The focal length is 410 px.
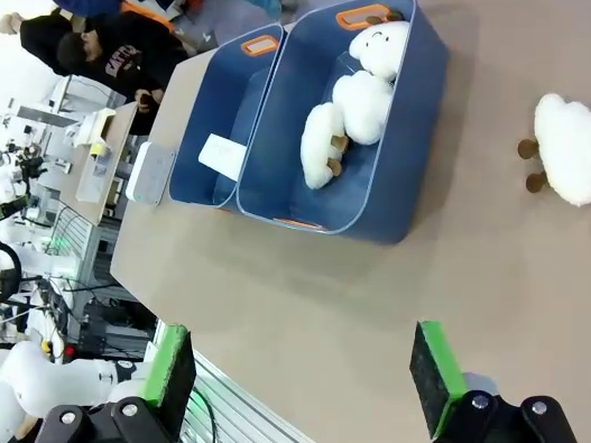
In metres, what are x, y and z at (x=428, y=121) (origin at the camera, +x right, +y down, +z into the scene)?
(0.143, -0.107, 0.411)

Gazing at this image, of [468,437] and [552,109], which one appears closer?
[468,437]

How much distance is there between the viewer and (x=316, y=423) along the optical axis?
1.425 feet

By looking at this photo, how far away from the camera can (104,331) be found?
78.23 inches

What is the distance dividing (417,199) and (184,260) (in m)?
0.466

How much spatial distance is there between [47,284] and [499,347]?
84.07 inches

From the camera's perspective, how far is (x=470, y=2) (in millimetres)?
423

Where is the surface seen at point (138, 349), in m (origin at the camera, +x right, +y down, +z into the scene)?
(-0.859, 0.698, 2.041)

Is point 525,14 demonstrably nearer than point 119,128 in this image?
Yes

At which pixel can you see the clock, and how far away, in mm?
[221,155], 560 mm

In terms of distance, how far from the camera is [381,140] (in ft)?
1.147

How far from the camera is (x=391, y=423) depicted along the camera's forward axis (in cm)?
37.1

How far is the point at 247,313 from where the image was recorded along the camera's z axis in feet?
1.863

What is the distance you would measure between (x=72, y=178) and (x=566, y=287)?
2.381m

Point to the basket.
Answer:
[196,123]

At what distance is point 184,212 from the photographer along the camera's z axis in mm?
768

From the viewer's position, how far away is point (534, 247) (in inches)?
12.64

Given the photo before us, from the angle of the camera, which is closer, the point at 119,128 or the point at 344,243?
the point at 344,243

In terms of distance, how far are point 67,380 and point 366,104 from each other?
2.498 ft
